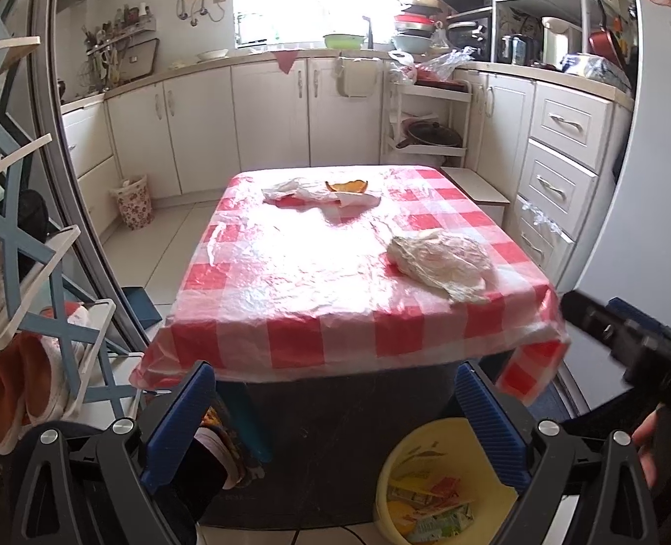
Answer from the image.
- How far is the spot at <475, 460> from me, looking through this camera in mm?
= 402
- Checking: how far is the spot at <435, 72> from the thin white wrapper at <296, 190> in mm?
= 1087
